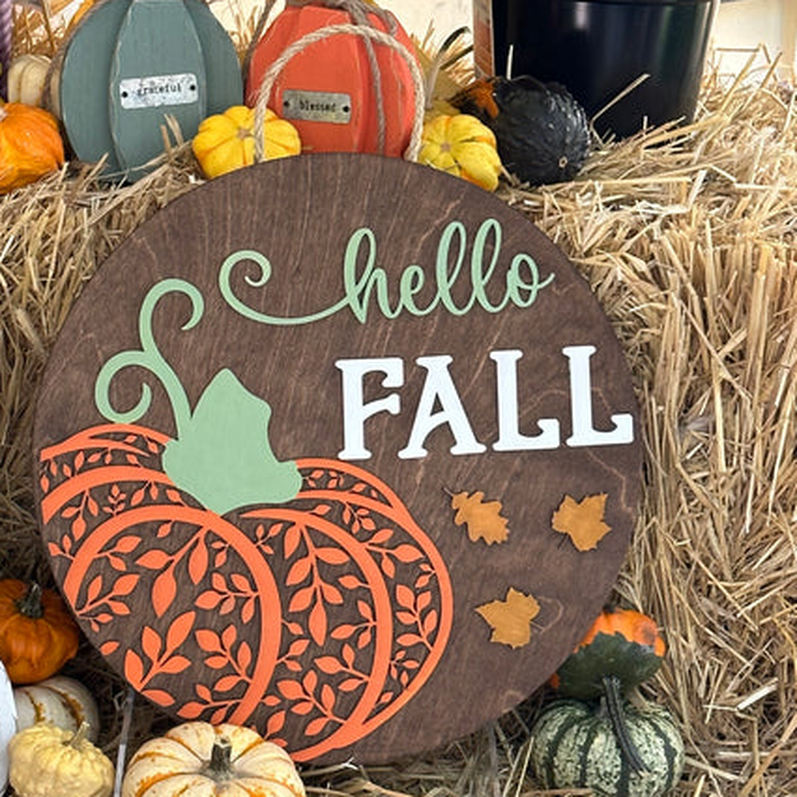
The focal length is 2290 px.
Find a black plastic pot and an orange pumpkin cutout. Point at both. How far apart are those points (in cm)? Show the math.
Black plastic pot: at (607, 40), depth: about 189.2 cm
Orange pumpkin cutout: at (253, 586), depth: about 176.1 cm
Gap in the image plane: about 52.5 cm
Depth gap = 189.2 - 176.1 = 13.1 cm
Distance = sqrt(gap in the image plane^2 + depth gap^2) = sqrt(52.5^2 + 13.1^2) = 54.1 cm
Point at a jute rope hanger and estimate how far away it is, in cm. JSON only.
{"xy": [354, 27], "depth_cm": 177.1}
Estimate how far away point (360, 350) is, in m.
1.755
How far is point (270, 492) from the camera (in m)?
1.754
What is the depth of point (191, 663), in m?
1.761
